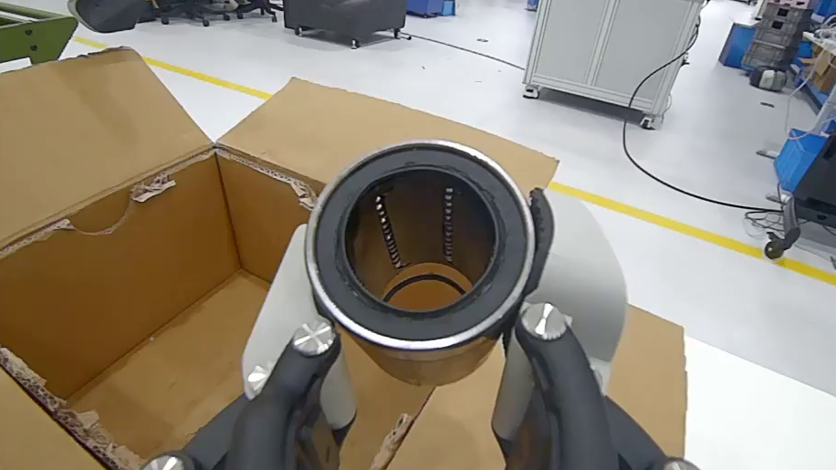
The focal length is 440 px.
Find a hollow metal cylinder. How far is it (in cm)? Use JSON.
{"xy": [421, 244], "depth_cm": 12.2}
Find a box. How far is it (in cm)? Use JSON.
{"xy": [100, 250], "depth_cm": 33.8}
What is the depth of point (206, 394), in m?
0.368
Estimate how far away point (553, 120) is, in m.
2.822
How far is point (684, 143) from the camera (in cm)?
270.9
